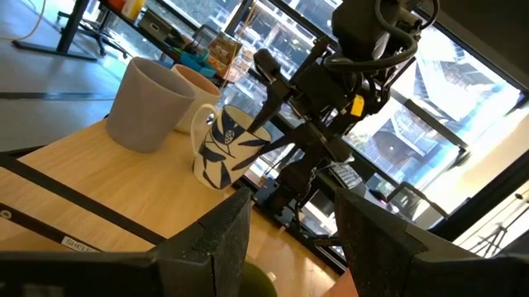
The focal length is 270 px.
Input: A hand reaching in from which edge of the photo is less likely to knock the lavender mug at (154, 104), right or left?
Output: right
Input: If this photo were rotated 180 degrees, which would then sit nearer the top edge, the lavender mug at (154, 104) or the blue-patterned mug at (225, 155)?
Output: the blue-patterned mug
